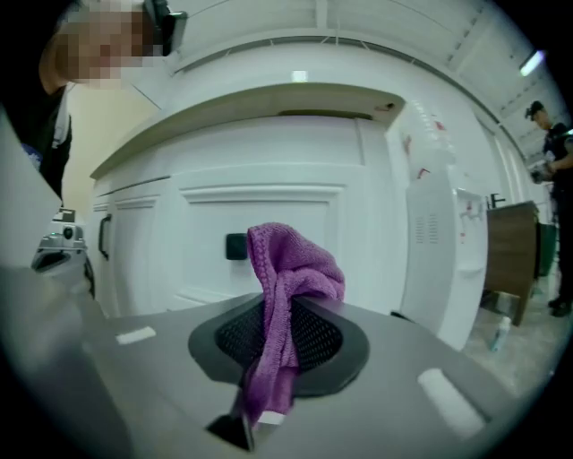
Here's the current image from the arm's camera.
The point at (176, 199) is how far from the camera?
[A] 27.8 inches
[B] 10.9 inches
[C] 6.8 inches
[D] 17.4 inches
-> C
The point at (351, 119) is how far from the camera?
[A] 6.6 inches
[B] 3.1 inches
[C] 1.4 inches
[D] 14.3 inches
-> A
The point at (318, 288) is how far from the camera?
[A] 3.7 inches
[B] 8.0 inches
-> A
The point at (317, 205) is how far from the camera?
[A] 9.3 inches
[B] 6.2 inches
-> B
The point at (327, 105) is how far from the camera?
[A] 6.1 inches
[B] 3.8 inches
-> A
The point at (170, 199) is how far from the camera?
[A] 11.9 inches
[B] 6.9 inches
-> B
